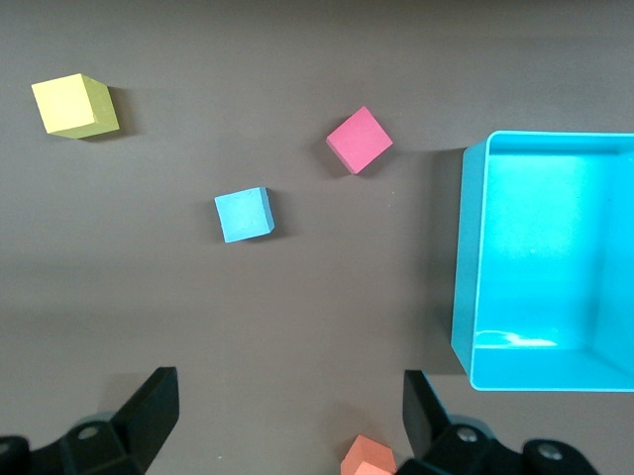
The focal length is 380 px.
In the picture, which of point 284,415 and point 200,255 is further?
point 284,415

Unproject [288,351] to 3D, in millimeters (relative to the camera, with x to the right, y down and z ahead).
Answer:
(-47, 171, 582)

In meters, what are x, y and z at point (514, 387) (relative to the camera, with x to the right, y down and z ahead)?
(0.245, 0.187, 0.478)

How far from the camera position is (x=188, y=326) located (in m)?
0.575

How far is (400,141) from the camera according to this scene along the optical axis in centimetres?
53.6

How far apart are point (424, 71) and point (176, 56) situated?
0.339 metres

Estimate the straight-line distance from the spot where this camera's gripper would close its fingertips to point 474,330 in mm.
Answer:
376

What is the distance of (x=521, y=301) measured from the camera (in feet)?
1.863

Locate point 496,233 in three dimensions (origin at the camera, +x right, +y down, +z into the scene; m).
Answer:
(0.256, -0.009, 0.552)

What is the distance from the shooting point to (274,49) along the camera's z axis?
518mm

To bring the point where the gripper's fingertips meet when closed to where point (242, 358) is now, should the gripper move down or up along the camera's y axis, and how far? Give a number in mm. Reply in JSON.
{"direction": "down", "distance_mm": 123}

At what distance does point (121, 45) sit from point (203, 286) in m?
0.352

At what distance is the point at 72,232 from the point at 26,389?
0.264m

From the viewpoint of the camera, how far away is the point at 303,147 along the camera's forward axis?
1.764ft

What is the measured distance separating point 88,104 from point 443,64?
0.463 meters

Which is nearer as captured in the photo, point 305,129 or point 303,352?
point 305,129

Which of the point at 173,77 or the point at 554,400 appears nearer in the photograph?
the point at 173,77

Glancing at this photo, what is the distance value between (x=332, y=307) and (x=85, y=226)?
1.241ft

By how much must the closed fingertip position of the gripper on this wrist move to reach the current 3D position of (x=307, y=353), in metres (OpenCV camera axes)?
(-0.007, 0.115, 0.419)

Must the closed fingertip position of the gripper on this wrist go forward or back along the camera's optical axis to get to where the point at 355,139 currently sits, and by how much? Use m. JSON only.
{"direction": "forward", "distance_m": 0.314}

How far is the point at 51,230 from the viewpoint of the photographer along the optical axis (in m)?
0.552

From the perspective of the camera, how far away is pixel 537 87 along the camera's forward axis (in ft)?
1.729

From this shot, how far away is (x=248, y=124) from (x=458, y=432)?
0.497 metres

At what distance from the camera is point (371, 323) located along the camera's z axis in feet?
1.889

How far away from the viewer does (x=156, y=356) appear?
1.909ft
